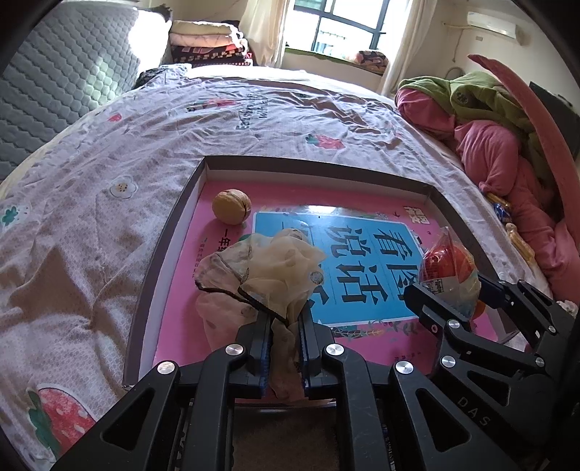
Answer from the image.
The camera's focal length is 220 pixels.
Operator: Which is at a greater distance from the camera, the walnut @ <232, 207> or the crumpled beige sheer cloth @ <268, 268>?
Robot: Between the walnut @ <232, 207> and the crumpled beige sheer cloth @ <268, 268>, the one lying at greater depth is the walnut.
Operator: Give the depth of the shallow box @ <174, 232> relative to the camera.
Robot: The camera is separated from the shallow box @ <174, 232> by 15.3 centimetres.
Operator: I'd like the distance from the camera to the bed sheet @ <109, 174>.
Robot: The distance from the camera to the bed sheet @ <109, 174> is 19.8 centimetres.
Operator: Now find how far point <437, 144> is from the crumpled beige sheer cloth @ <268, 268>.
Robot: The estimated distance from point <437, 144> to the crumpled beige sheer cloth @ <268, 268> is 82.8 centimetres.
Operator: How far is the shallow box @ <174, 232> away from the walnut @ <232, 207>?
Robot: Taking depth into account, the shallow box @ <174, 232> and the walnut @ <232, 207> are 5.0 centimetres apart.
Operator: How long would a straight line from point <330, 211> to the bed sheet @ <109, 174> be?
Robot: Point <330, 211> and the bed sheet @ <109, 174> sit about 26.6 centimetres from each other.
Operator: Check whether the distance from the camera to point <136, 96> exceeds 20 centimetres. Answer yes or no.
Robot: yes
